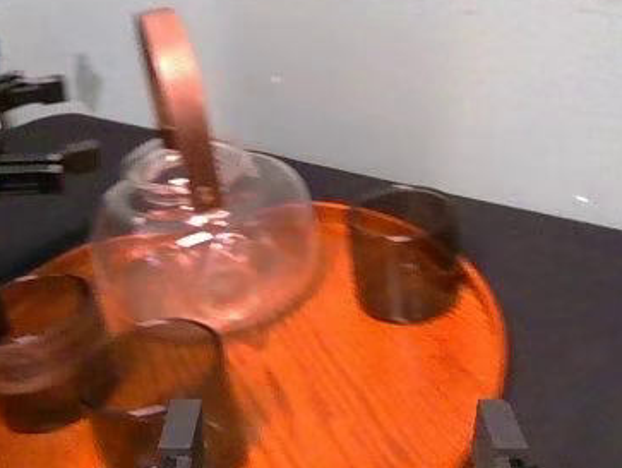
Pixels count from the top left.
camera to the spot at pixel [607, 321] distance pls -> 37.8 cm
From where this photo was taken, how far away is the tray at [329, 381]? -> 35.9 cm
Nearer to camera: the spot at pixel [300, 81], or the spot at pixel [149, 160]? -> the spot at pixel [149, 160]
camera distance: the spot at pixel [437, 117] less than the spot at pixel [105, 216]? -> nope
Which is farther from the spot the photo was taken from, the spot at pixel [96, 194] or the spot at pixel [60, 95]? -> the spot at pixel [96, 194]
